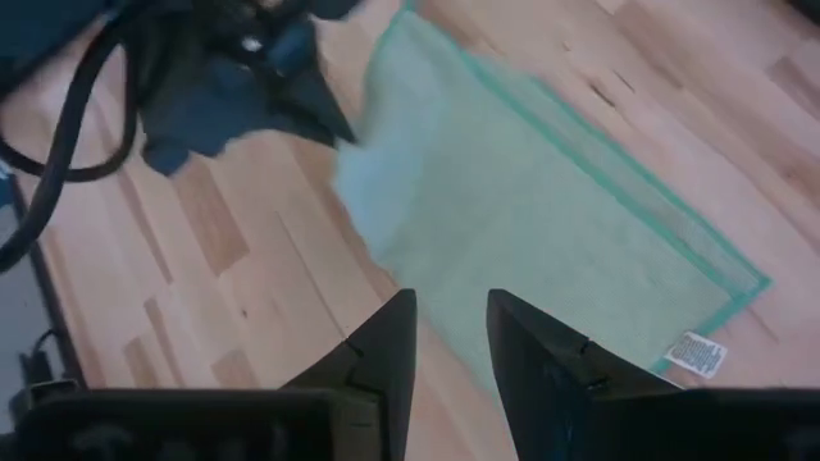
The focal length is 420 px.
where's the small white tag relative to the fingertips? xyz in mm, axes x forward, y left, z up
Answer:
(187, -195, -67)
